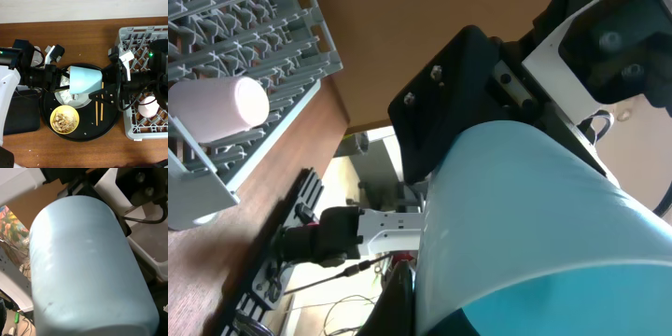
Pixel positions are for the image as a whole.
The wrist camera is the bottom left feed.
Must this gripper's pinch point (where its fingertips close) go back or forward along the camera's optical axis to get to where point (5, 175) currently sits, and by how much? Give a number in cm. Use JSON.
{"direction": "forward", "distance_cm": 10.9}

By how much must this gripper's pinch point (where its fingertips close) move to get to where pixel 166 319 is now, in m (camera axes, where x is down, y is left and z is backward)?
(-0.004, -0.046, 0.021)

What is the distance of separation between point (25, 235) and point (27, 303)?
2.213m

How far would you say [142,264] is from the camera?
522mm

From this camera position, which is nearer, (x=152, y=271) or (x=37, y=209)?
(x=152, y=271)

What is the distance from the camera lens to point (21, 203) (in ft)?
2.427

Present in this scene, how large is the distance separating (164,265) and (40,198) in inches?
24.46

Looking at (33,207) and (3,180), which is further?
(33,207)

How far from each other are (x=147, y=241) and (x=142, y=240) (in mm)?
20

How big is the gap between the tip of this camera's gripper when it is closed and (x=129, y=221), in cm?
62.3

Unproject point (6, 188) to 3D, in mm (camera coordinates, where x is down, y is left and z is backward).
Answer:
(-94, 115, -214)

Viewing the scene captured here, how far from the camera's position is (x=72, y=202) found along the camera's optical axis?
0.091 metres

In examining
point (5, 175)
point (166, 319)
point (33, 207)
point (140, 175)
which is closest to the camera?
point (166, 319)

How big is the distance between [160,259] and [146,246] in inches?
3.18

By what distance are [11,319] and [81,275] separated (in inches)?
89.46

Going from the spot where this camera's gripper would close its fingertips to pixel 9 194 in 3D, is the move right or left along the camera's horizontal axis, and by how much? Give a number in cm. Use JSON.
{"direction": "left", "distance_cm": 10.4}

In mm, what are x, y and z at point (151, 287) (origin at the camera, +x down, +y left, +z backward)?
(104, -195, -458)

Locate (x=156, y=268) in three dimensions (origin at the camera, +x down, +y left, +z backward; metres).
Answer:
(0.047, -0.206, -0.447)

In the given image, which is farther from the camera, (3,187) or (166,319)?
(3,187)

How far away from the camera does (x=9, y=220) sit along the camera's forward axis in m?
2.237

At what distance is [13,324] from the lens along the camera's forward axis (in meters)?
1.846

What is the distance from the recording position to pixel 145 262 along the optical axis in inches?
20.20

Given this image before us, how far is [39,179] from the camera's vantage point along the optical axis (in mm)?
209

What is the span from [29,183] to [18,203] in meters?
0.597

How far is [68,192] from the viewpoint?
16.1 centimetres

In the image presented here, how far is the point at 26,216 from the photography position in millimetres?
789

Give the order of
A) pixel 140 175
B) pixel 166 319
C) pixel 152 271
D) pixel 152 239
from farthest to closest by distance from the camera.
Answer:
pixel 152 239 > pixel 152 271 > pixel 140 175 > pixel 166 319
